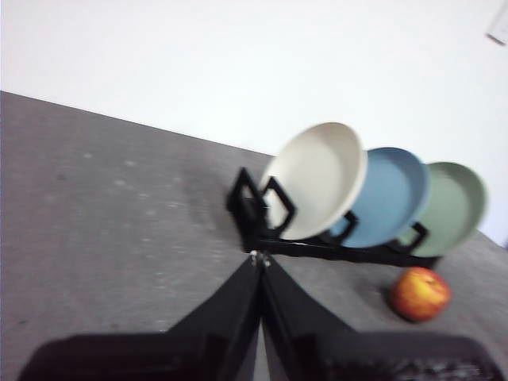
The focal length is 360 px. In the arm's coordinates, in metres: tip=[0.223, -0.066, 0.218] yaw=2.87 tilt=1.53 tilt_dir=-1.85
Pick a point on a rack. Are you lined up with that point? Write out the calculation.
Rack: at (262, 215)
Going straight down, the gripper lands: below the image
Offset right in the image ≈ 0.053 m
Offset up in the image ≈ 0.334 m
Image right, in the arm's axes = (cos(yaw), sin(yaw)) = (cos(2.87), sin(2.87)) = (-0.963, 0.268)
Image up, in the arm's axes = (-sin(yaw), cos(yaw)) = (-0.268, -0.963)
Move = offset right · image right + offset up · image up = 0.053 · (-0.963, 0.268) + 0.334 · (-0.268, -0.963) = (-0.141, -0.307) m
New position = tip + move = (0.223, -0.066) + (-0.141, -0.307) = (0.082, -0.373) m
Distance to move = √((-0.141)² + (-0.307)²) = 0.338 m
Lined up (within 0.02 m)? 0.338 ≥ 0.02, so no
